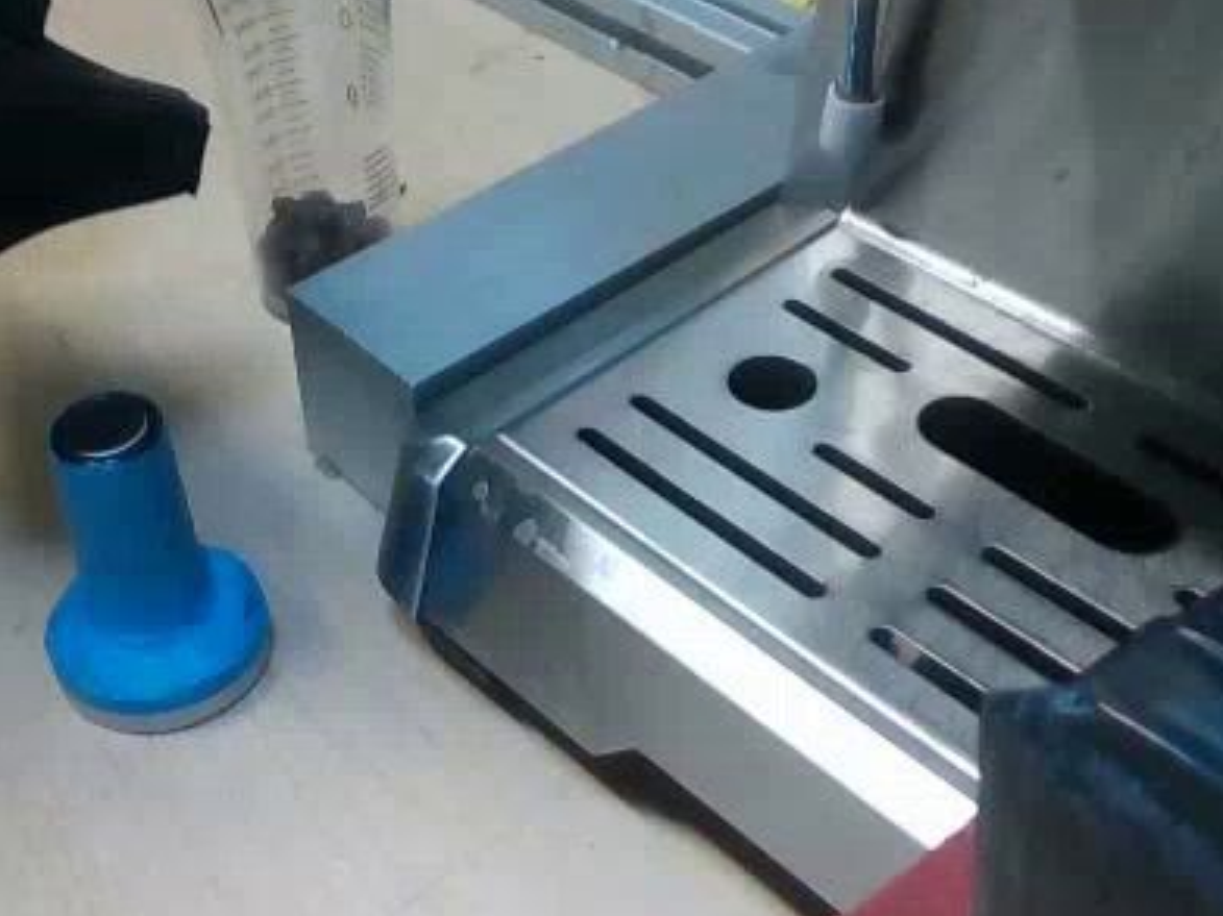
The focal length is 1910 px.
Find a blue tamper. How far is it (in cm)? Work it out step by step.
Position in the image: (161, 629)
Opposite edges: (159, 407), (159, 729)
Size in pixels = 729 - 407 = 322 px
Real size ≈ 7.3 cm
Depth = focal length × real size / size in pixels = 1910 × 7.3 / 322 = 43.3 cm
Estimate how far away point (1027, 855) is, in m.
0.10
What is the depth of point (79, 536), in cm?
40.7
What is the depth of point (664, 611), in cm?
36.4
